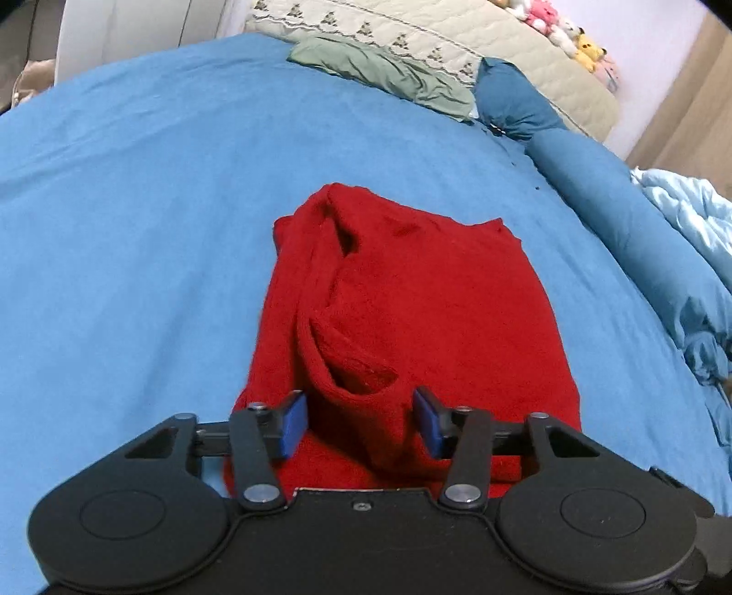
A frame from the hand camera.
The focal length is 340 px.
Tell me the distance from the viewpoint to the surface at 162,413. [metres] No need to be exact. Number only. 0.13
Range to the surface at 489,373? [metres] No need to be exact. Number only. 0.18
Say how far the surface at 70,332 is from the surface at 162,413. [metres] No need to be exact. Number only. 0.07
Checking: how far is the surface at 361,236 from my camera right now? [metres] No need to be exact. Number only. 0.21
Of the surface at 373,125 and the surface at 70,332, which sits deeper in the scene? surface at 373,125
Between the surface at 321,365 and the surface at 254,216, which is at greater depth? surface at 254,216
